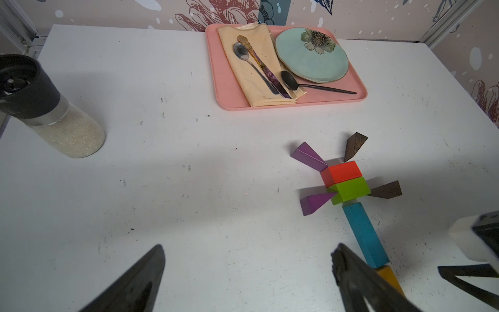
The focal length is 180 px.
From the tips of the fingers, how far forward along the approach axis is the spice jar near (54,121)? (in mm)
~153 millimetres
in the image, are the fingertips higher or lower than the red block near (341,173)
lower
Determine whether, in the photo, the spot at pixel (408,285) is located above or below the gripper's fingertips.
below
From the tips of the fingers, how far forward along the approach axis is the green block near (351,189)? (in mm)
~180 millimetres
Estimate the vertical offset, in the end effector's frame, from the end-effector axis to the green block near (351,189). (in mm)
101 millimetres down
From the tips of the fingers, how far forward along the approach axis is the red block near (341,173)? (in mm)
~200 millimetres
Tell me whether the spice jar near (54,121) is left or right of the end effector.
left
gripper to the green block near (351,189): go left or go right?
right
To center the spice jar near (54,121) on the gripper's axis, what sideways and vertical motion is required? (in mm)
247 millimetres to the left; 20 millimetres up
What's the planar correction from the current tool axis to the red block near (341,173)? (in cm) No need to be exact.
17 centimetres to the right; 8 centimetres down
